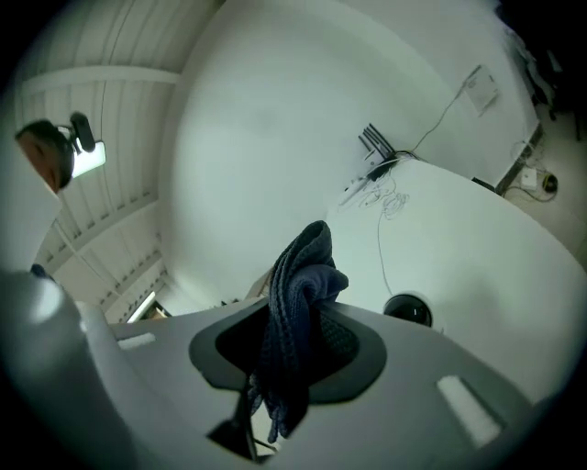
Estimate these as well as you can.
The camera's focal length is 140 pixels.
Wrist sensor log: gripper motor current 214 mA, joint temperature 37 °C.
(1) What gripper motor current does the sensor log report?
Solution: 214 mA
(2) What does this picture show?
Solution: A fisheye view from a gripper holding a dark, crumpled cloth in a white-walled room, with a white table, a black device with antennas and some loose cables.
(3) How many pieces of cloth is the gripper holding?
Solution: The gripper is holding one piece of cloth.
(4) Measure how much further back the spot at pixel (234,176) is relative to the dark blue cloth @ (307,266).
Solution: Approx. 99.1 cm.
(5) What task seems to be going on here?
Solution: Picking up or moving a cloth
